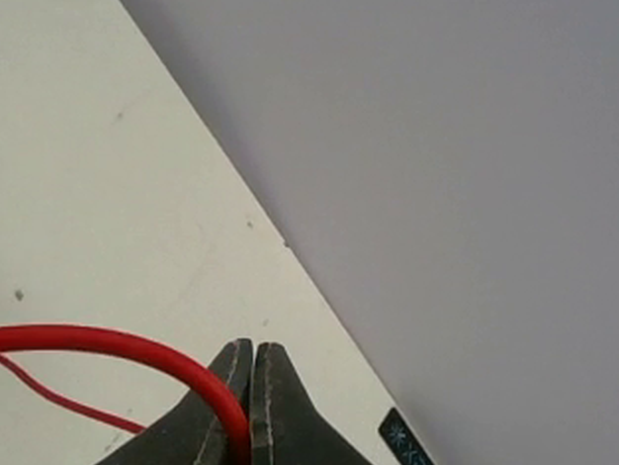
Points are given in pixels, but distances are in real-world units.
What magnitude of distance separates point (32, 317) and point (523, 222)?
329 mm

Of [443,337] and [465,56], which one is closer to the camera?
[465,56]

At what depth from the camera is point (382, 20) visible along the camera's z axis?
509 mm

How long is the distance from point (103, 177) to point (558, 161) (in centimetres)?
30.7

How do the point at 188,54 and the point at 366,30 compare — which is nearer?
the point at 366,30

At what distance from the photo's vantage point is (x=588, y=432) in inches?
23.46

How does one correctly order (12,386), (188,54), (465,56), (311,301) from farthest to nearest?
(311,301) → (188,54) → (465,56) → (12,386)

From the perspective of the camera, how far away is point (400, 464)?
2.184ft

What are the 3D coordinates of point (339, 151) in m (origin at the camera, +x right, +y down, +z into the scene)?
(0.022, -0.060, 0.583)

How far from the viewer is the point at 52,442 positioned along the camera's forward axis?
46.6 centimetres

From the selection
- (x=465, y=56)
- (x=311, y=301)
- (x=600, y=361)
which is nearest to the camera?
(x=465, y=56)

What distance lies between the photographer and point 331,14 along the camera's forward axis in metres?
0.526

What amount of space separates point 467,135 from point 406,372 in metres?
0.237

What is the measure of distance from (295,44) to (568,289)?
0.256m

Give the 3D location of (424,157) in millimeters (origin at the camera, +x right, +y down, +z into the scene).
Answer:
(80, -52, 546)

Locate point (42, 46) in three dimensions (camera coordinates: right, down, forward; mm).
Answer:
(-188, -131, 546)

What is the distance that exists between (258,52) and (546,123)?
21.4cm

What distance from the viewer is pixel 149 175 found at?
575 millimetres

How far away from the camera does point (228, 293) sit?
59.3 centimetres

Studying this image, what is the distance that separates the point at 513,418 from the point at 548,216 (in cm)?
19.6

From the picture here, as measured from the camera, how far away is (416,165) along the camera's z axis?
0.553 meters

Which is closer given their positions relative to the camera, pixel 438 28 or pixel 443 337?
pixel 438 28

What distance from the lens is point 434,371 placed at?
0.648m
